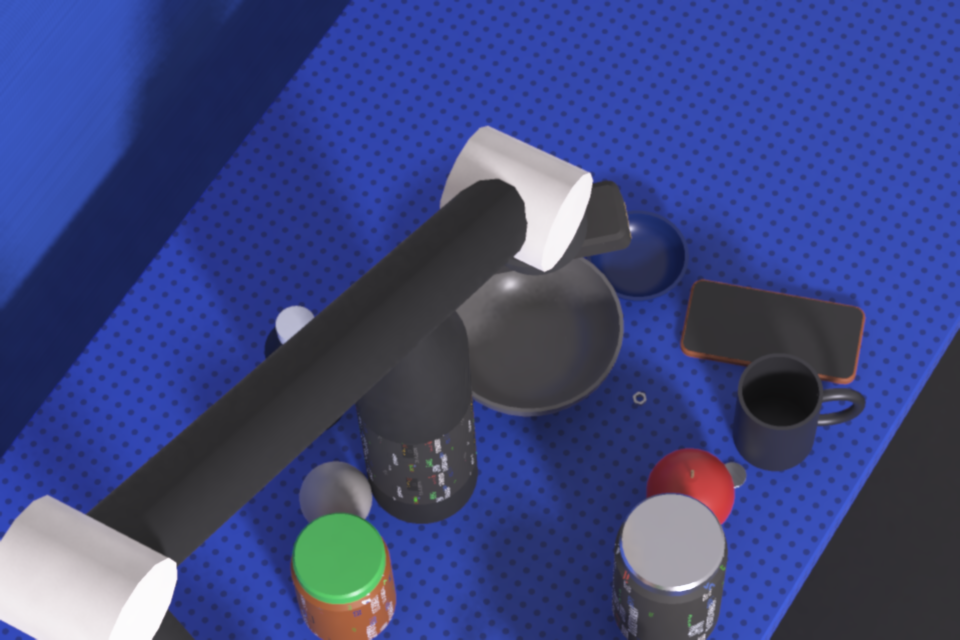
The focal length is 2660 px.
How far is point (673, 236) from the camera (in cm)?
218.9
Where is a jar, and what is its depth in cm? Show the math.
Position in the image: (669, 570)
Edges: (614, 564), (725, 569)
Apparent size = sqrt((725 - 614)^2 + (569 - 564)^2) = 111 px
Physical size ≈ 8.1 cm
Depth = focal length * physical size / apparent size = 2660 * 8.1 / 111 = 194.1 cm
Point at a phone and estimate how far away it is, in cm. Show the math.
Position in the image: (772, 328)
Edges: (686, 316), (859, 347)
Apparent size = sqrt((859 - 686)^2 + (347 - 316)^2) = 176 px
Physical size ≈ 14.2 cm
Depth = focal length * physical size / apparent size = 2660 * 14.2 / 176 = 214.6 cm
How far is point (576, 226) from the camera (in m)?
1.547
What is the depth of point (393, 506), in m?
2.081
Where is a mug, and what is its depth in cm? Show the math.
Position in the image: (784, 411)
Edges: (751, 364), (813, 439)
Apparent size = sqrt((813 - 751)^2 + (439 - 364)^2) = 97 px
Physical size ≈ 7.6 cm
Depth = focal length * physical size / apparent size = 2660 * 7.6 / 97 = 208.4 cm
